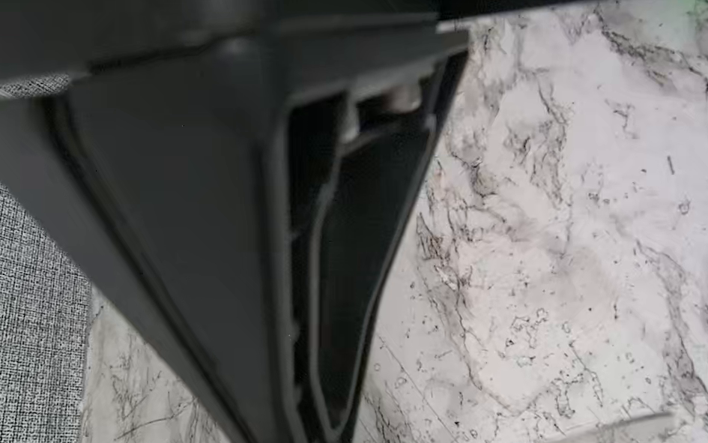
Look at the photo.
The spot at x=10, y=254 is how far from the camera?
0.628 metres

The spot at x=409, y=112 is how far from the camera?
0.083 metres

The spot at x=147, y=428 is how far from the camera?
0.510 metres

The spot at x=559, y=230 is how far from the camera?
0.359 metres

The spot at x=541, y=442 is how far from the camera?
0.319 metres

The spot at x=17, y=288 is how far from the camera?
0.619 metres

